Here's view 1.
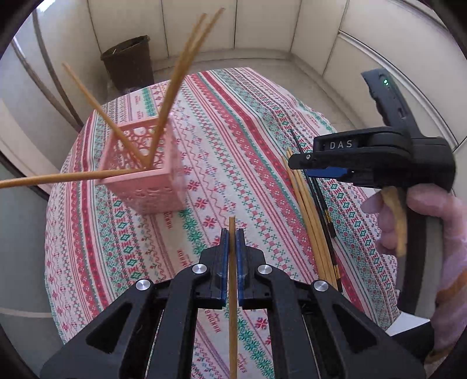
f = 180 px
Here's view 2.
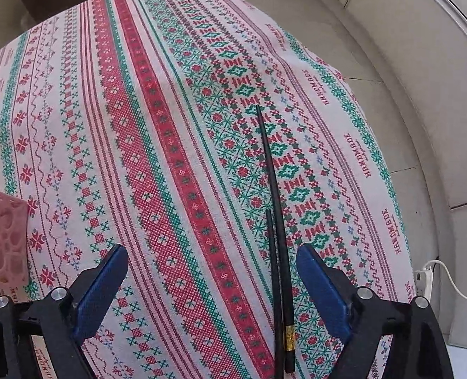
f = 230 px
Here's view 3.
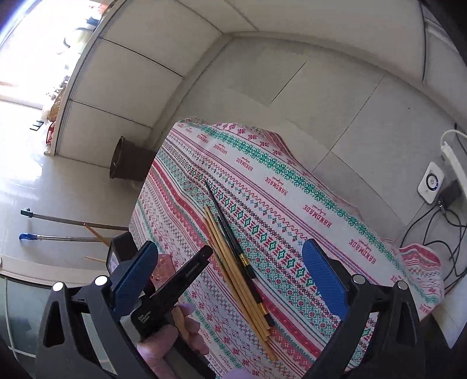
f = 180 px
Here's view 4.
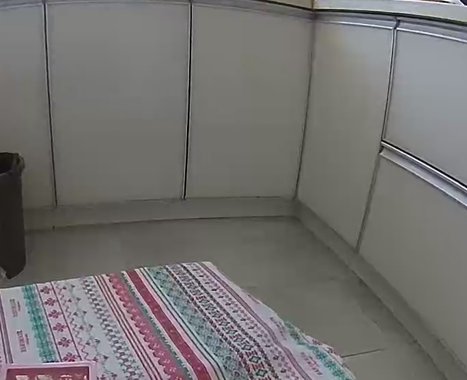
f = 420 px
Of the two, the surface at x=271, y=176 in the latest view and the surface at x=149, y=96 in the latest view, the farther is the surface at x=271, y=176 in the latest view.
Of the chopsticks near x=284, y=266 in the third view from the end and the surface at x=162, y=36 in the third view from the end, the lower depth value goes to the chopsticks near x=284, y=266 in the third view from the end.
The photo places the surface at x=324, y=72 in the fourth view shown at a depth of 50.4 inches.
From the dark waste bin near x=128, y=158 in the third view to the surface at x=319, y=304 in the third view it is 40.8 inches.
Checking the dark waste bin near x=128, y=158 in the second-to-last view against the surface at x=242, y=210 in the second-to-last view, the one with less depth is the surface at x=242, y=210 in the second-to-last view.
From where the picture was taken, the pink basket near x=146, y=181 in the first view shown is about 5.7 inches away.
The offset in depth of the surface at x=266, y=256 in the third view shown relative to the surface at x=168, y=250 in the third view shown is -6.5 inches.
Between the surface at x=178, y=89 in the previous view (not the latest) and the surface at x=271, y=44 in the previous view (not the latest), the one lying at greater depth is the surface at x=178, y=89 in the previous view (not the latest).
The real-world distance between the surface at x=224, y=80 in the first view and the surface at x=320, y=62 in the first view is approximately 30.7 inches.
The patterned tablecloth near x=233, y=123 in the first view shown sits 11.4 inches from the camera.
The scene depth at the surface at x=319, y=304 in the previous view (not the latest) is 6.6 inches.
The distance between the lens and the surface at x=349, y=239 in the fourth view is 47.6 inches.
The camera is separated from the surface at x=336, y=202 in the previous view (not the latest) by 7.8 inches.
